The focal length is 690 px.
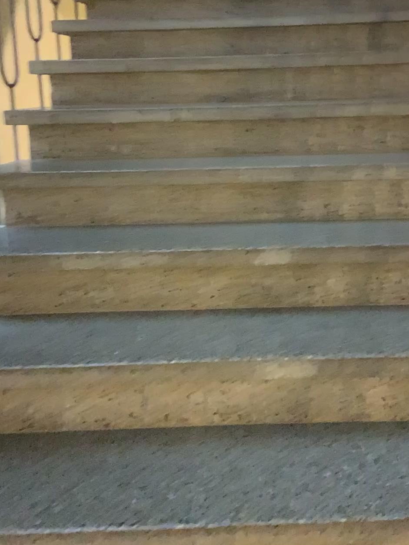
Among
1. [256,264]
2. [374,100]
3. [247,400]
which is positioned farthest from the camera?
[374,100]

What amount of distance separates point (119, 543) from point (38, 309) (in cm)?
70

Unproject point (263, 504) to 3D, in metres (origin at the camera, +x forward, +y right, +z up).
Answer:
(1.25, 0.10, -0.41)

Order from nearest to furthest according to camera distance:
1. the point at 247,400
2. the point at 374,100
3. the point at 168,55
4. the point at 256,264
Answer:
the point at 247,400, the point at 256,264, the point at 374,100, the point at 168,55

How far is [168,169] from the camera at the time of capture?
2037 mm

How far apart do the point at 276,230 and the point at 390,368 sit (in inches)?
21.7

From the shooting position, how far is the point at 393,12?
8.85 ft

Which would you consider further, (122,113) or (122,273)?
(122,113)

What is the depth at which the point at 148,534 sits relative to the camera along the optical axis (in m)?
1.23

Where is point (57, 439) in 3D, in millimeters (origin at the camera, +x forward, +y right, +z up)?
(1515, -309, -351)

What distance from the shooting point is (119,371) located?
1.50m

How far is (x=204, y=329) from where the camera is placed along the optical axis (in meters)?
1.62

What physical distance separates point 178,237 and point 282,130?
26.3 inches

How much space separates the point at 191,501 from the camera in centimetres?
127

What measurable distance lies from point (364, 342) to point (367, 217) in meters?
0.56

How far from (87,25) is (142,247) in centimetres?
139

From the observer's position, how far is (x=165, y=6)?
2920mm

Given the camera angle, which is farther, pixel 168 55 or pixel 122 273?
pixel 168 55

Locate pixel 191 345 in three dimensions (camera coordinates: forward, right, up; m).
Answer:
(1.53, -0.03, -0.16)

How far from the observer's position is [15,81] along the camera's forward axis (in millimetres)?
3009

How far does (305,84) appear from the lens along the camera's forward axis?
7.95 ft

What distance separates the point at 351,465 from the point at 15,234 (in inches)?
42.5
